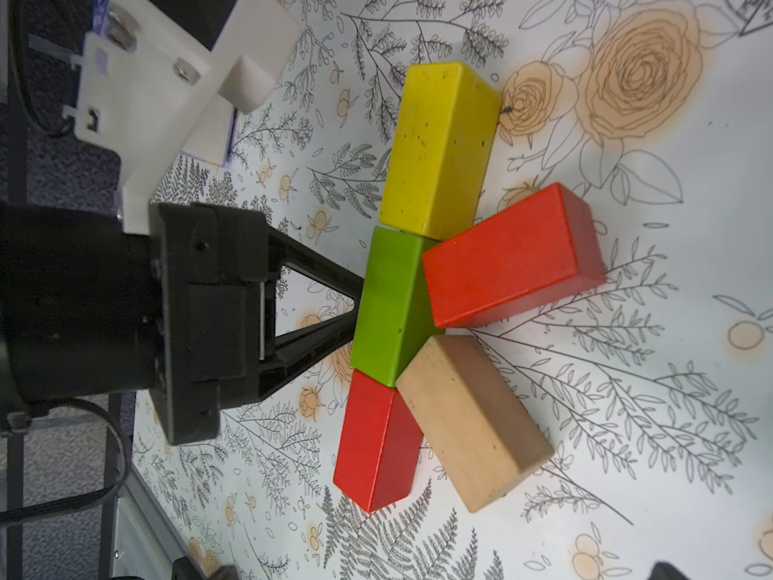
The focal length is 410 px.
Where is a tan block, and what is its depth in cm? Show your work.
Position in the image: (489, 444)
Edges: (420, 351), (515, 485)
Span in the image = √((515 − 420)² + (485 − 351)²) = 164 px
Real span ≈ 6.0 cm
Distance from the camera = focal length × real span / span in the image = 410 × 6.0 / 164 = 15.0 cm
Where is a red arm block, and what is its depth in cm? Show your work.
Position in the image: (382, 434)
Edges: (367, 512), (391, 388)
Span in the image = √((391 − 367)² + (512 − 388)²) = 126 px
Real span ≈ 5.7 cm
Distance from the camera = focal length × real span / span in the image = 410 × 5.7 / 126 = 18.5 cm
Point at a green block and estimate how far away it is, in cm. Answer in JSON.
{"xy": [394, 324], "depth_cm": 17.6}
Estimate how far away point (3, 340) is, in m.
0.114
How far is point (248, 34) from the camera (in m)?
0.139
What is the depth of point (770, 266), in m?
0.123
